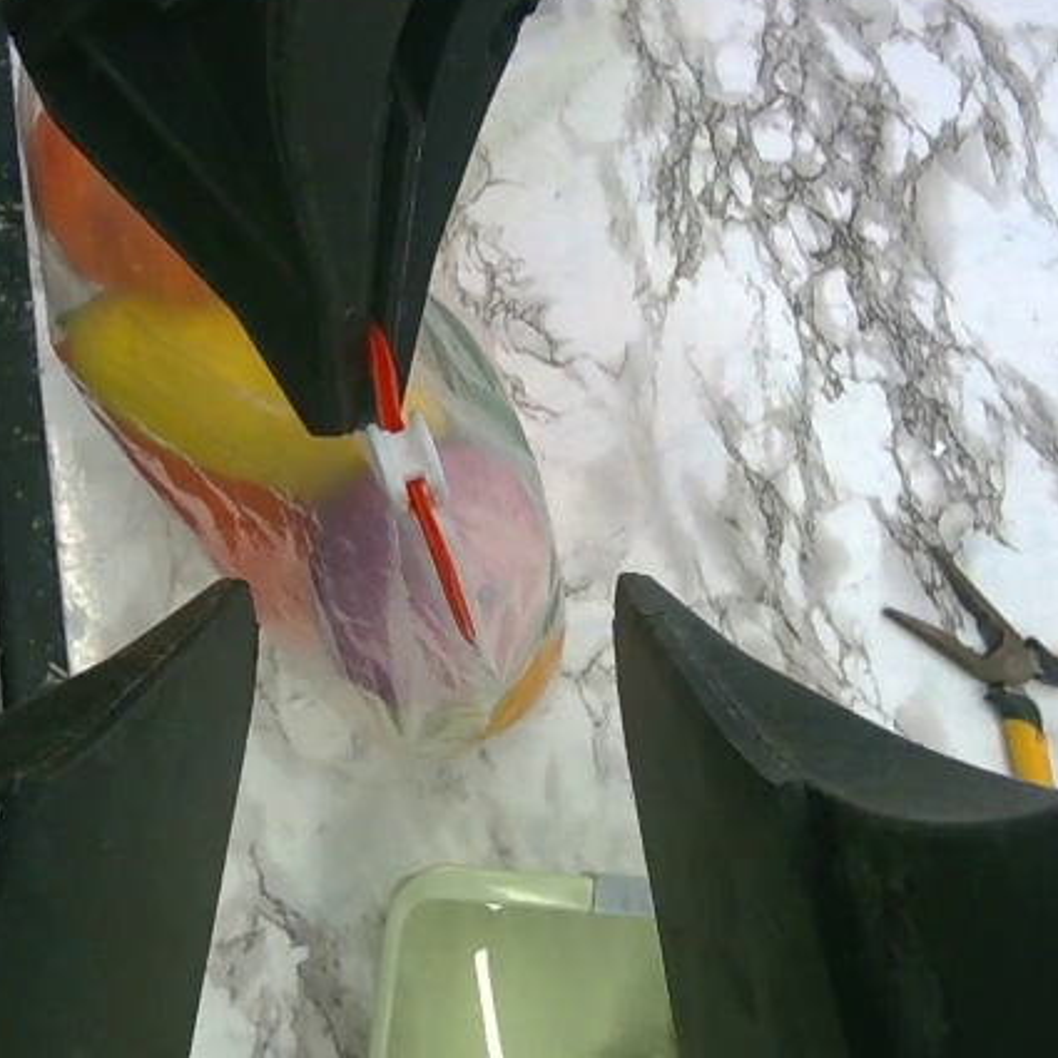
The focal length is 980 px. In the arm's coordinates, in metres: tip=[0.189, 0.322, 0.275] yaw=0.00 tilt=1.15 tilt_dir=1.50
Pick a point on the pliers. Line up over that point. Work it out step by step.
Pliers: at (1016, 658)
Going straight down, the gripper lands at: (387, 654)
Offset right in the image ~ 0.288 m
Offset up in the image ~ 0.011 m
Image right, in the arm's axes = (cos(yaw), sin(yaw)) = (cos(0.00), sin(0.00)) = (1.000, 0.000)
Image up, in the arm's axes = (-sin(yaw), cos(yaw)) = (0.000, 1.000)
Move = offset right * image right + offset up * image up = 0.288 * (1.000, 0.000) + 0.011 * (0.000, 1.000) = (0.288, 0.011) m
Goal = tip + move = (0.189, 0.322) + (0.288, 0.011) = (0.477, 0.333) m
Length of the move = sqrt(0.288**2 + 0.011**2) = 0.288 m
Lined up before the move (within 0.02 m)? 0.288 >= 0.02, so no
